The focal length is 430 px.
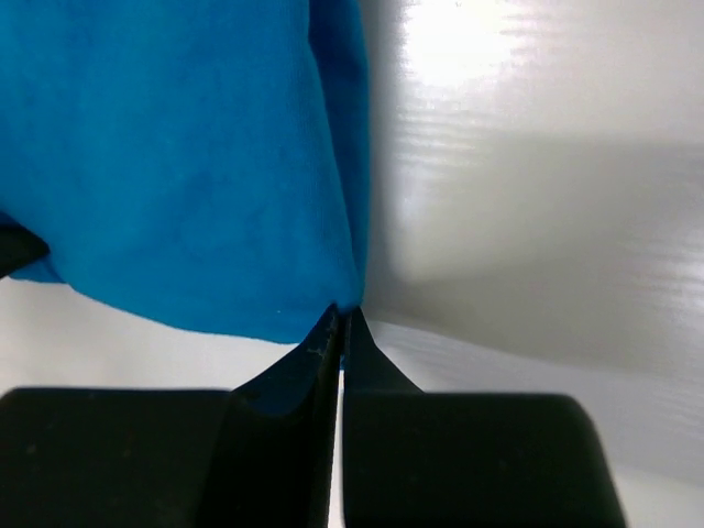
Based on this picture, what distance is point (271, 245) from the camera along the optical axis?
143 millimetres

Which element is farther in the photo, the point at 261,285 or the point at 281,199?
the point at 261,285

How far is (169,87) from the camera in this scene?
12.9 centimetres

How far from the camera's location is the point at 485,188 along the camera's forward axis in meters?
0.116

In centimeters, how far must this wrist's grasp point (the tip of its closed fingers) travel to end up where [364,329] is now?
2.9

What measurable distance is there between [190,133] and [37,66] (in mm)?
67

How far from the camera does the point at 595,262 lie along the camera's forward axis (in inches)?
4.44

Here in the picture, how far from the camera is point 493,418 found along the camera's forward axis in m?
0.033

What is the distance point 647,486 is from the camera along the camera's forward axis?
13.7 centimetres

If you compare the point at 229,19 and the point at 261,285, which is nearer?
the point at 229,19

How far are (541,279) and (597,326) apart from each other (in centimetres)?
2.0

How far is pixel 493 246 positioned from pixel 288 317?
0.261ft

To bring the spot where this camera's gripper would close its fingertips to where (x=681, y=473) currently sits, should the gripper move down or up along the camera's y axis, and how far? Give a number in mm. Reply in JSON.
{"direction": "down", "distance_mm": 46}

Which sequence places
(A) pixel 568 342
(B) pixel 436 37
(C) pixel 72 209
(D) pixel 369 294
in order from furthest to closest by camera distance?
(C) pixel 72 209 > (D) pixel 369 294 > (A) pixel 568 342 > (B) pixel 436 37

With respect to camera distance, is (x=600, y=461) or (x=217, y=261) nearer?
(x=600, y=461)

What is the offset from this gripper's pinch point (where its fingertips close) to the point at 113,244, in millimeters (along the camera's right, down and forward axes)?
(-98, -26, 30)

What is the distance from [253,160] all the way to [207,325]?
0.086 metres

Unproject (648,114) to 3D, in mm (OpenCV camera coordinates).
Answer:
(63, -32, 94)

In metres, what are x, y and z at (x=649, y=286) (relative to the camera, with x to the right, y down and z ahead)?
(0.074, 0.007, 0.110)

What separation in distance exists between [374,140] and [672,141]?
7.2cm

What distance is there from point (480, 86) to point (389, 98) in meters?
0.024

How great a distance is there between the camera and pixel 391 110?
0.117 m

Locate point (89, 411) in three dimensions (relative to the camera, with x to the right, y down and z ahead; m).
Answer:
(-0.021, 0.012, 0.033)

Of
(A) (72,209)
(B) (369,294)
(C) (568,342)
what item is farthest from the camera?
(A) (72,209)

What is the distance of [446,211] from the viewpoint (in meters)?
0.124

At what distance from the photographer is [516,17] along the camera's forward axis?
0.096 metres

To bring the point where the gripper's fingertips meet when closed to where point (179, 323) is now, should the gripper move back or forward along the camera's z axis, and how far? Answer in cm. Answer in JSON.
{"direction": "forward", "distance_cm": 4.2}
